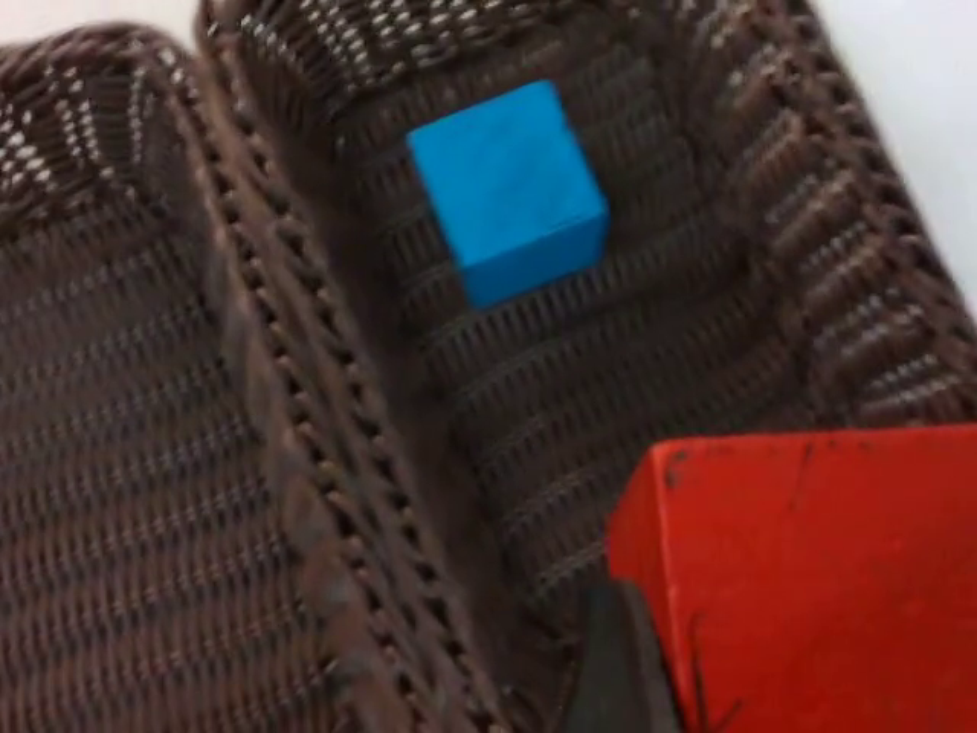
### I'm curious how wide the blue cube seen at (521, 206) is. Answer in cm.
Around 4.9 cm, I'd say.

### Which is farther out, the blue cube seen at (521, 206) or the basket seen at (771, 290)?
The more distant is the basket.

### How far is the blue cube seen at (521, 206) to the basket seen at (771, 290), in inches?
Approximately 4.2 in.

